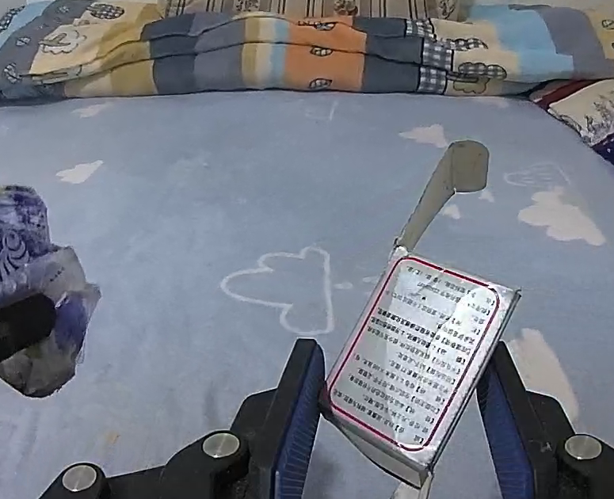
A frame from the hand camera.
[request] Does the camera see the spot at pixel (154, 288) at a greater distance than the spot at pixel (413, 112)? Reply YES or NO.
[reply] NO
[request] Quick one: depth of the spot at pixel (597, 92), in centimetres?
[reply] 86.1 cm
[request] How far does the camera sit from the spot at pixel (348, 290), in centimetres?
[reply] 48.6 cm
